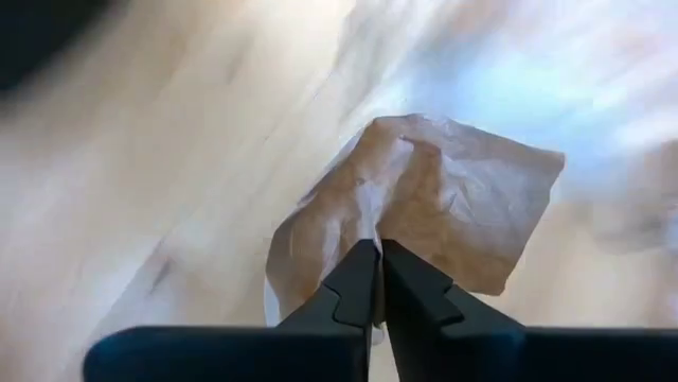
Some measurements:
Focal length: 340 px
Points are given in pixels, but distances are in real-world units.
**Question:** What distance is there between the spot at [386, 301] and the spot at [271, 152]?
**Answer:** 100 mm

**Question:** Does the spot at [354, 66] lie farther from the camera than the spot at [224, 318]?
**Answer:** Yep

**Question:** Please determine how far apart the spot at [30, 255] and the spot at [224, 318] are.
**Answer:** 81 mm

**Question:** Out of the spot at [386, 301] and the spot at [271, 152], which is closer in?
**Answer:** The spot at [386, 301]

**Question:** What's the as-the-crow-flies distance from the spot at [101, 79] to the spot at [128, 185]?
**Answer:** 51 mm

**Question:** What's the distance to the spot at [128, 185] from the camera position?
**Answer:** 148 mm

